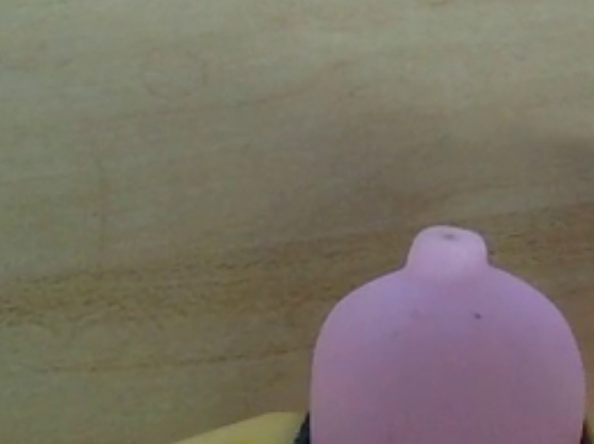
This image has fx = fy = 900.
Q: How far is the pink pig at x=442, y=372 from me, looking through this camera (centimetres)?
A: approximately 8.5 centimetres
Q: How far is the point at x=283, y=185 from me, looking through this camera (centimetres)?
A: approximately 12.7 centimetres
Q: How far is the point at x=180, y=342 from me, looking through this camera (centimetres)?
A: approximately 11.6 centimetres
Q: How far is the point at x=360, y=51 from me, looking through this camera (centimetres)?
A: approximately 13.8 centimetres
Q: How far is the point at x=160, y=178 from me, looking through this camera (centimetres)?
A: approximately 12.7 centimetres
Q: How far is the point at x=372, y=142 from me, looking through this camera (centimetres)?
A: approximately 13.0 centimetres
